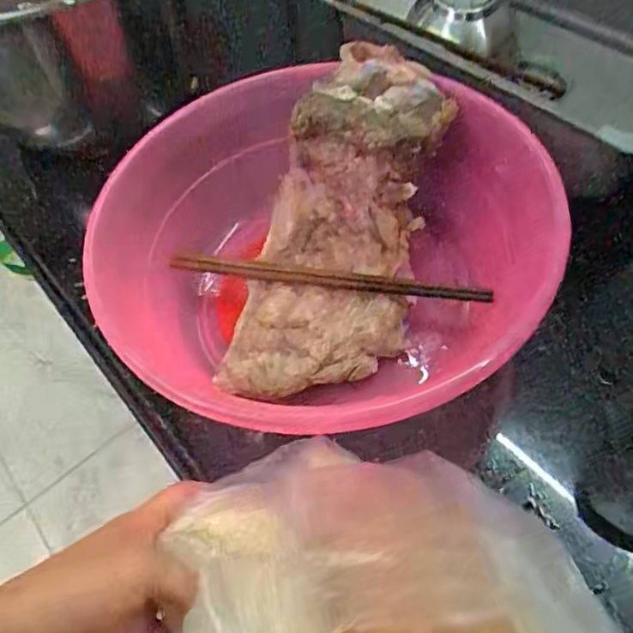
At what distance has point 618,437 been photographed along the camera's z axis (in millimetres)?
378

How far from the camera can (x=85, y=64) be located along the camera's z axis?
0.497 metres

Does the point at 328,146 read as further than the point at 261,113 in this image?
No

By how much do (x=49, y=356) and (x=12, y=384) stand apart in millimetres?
169

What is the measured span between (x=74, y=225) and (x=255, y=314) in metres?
0.421

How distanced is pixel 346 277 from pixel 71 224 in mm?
460

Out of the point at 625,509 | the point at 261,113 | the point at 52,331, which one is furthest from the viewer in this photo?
the point at 52,331

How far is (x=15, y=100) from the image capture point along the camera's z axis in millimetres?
571

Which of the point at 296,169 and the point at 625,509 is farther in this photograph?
the point at 296,169

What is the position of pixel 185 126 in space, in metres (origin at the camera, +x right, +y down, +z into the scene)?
(-0.103, -0.150, 0.455)

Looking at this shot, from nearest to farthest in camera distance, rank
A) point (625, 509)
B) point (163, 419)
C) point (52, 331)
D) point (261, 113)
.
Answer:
point (625, 509)
point (163, 419)
point (261, 113)
point (52, 331)

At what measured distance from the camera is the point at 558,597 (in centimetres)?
21.2

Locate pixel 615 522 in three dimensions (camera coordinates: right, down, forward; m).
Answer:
(0.185, 0.128, 0.357)

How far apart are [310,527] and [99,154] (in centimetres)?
52.4

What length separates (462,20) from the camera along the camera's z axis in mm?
541

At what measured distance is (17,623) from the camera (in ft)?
0.839

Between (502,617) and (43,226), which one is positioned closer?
(502,617)

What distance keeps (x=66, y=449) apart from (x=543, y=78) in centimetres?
139.1

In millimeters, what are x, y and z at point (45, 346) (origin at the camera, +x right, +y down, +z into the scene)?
(-747, 82, 1592)

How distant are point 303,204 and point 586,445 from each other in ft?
0.905

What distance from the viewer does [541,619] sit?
21.1 cm

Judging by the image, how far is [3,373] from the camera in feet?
5.419

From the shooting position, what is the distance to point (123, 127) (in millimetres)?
605
